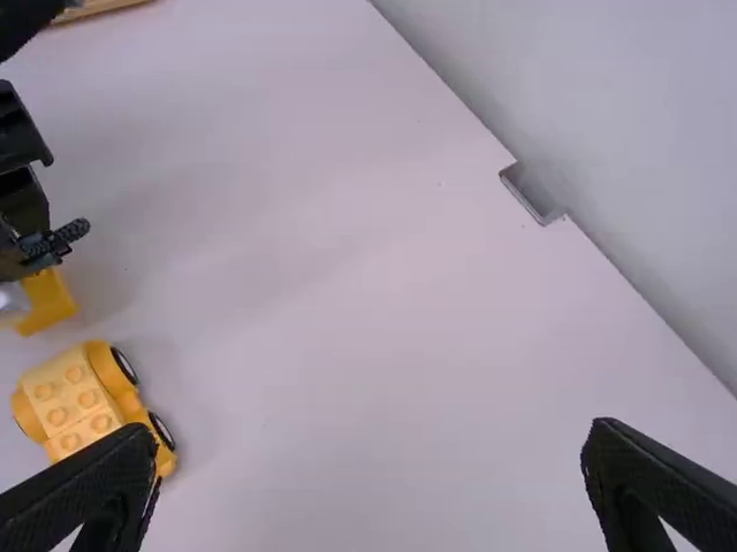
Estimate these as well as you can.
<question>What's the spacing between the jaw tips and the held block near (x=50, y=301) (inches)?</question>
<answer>About 10.7 inches</answer>
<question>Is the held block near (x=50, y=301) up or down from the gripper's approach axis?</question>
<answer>Down</answer>
